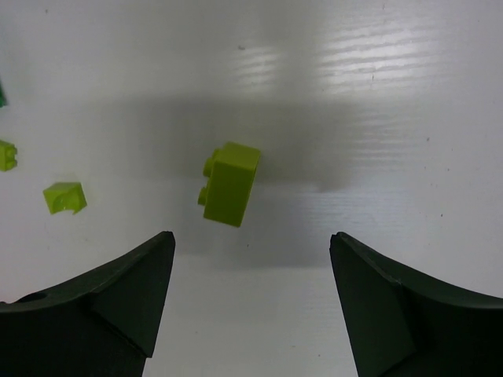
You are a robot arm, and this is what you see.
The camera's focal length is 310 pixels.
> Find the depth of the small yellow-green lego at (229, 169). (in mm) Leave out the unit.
143
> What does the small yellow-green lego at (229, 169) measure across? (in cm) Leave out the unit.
2.1
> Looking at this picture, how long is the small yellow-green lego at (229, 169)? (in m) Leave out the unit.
0.042
